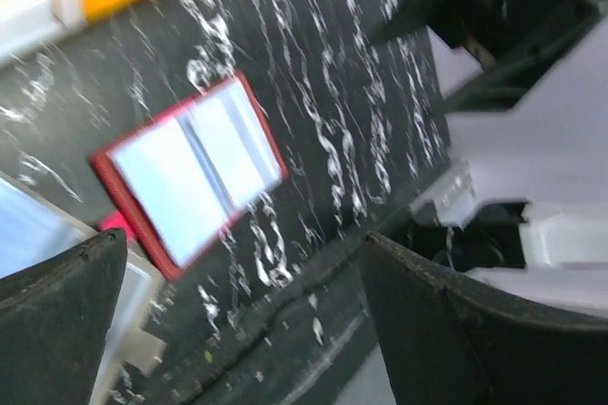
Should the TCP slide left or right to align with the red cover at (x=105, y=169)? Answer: left
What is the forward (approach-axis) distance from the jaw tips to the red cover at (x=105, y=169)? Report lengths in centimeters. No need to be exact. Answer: about 9 cm
